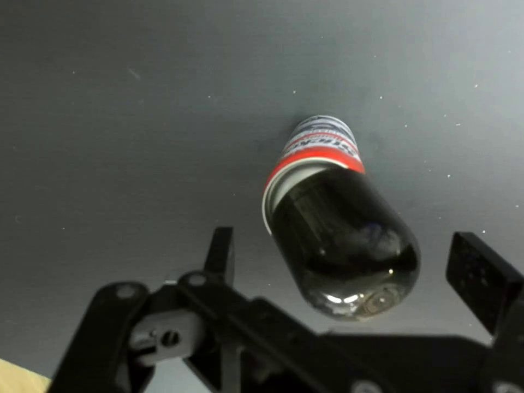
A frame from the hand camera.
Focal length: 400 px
[INFO] the lid grasp width: 47 mm.
[INFO] distance from camera to the lid: 144 mm.
[INFO] measured depth of the can: 204 mm.
